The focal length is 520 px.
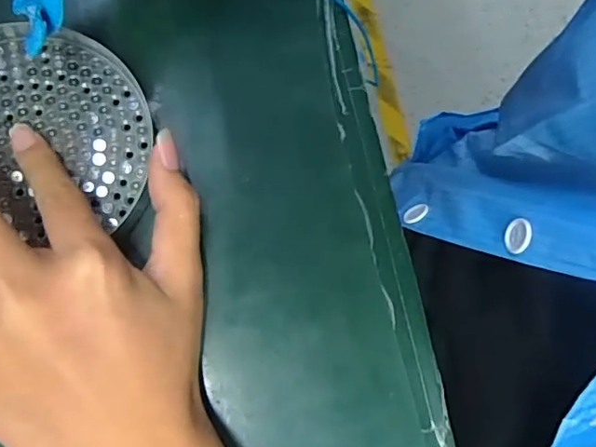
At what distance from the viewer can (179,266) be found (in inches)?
8.25

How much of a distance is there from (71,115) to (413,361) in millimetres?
194

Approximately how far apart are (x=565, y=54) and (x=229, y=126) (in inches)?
6.95

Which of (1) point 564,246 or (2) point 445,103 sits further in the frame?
(2) point 445,103

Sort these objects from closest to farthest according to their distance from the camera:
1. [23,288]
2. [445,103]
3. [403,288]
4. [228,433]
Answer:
[23,288], [228,433], [403,288], [445,103]

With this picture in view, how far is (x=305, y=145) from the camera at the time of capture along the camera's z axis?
25.7 centimetres

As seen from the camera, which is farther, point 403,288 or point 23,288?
point 403,288

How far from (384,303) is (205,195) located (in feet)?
0.319

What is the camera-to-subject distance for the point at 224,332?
236 mm

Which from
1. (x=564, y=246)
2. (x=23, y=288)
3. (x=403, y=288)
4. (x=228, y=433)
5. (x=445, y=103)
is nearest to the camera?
(x=23, y=288)

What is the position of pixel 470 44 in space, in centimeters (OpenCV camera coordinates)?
(36.0, -37.6, 113.5)

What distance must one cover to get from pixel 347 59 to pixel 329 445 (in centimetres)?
18.6

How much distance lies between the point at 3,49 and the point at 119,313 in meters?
0.146

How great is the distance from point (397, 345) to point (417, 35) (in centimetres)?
101.4

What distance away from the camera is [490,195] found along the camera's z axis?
0.346 meters

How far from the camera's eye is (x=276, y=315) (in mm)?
240

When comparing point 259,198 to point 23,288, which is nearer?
point 23,288

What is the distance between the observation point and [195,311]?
0.707ft

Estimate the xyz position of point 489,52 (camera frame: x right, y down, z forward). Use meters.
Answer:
(0.400, -0.360, 1.141)

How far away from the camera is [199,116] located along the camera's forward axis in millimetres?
256

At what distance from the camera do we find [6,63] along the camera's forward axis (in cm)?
23.5

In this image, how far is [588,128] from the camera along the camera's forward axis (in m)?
0.275

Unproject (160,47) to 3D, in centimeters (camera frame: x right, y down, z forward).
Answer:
(-7.0, -8.9, 26.2)
